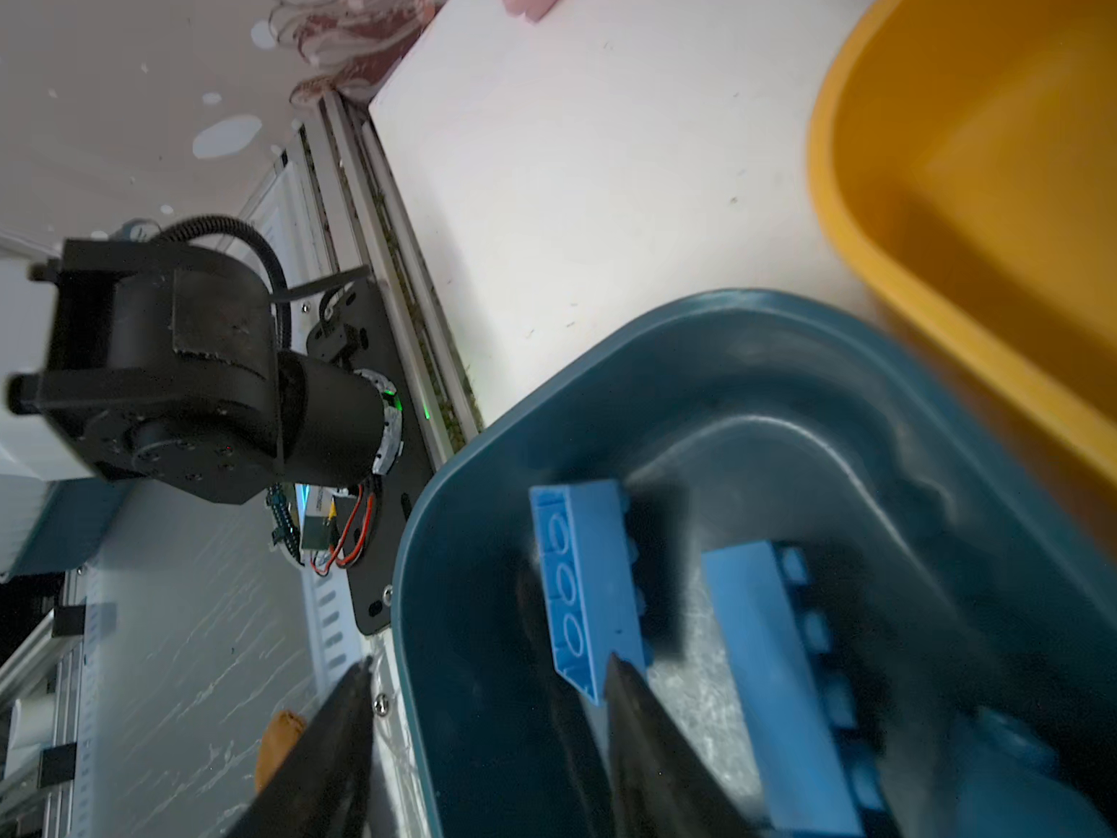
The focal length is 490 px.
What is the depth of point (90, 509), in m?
0.500
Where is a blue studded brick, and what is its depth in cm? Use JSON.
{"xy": [588, 581], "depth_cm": 15.9}
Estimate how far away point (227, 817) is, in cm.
30.1
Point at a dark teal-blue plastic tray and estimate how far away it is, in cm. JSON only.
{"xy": [549, 403], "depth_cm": 15.2}
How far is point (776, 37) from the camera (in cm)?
19.5
